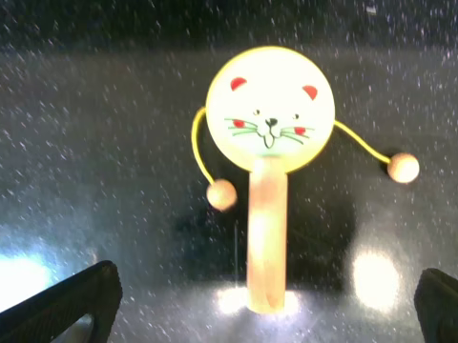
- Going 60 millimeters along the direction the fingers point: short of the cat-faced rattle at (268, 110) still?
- Nope
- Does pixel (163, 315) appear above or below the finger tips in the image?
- Below
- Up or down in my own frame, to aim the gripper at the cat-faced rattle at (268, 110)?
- Up
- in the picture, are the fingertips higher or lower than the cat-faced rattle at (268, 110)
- Lower
